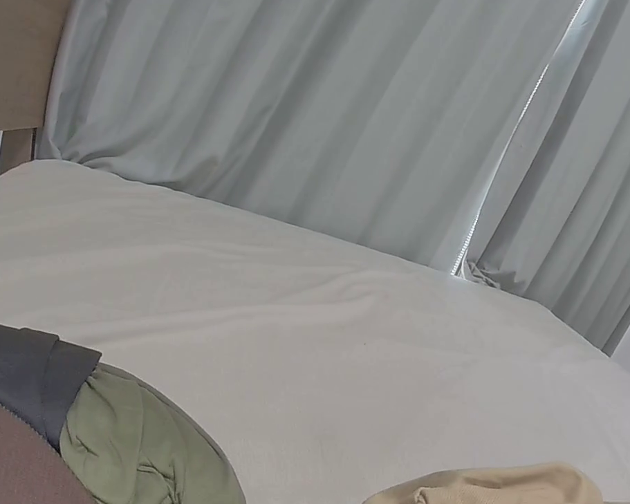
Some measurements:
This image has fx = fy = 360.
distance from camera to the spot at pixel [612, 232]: 1360 mm
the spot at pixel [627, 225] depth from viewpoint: 1371 mm
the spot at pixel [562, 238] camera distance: 1403 mm
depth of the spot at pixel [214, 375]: 340 mm
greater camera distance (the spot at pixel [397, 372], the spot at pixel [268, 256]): the spot at pixel [268, 256]
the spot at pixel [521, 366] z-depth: 601 mm
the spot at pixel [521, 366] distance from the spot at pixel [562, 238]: 1118 mm
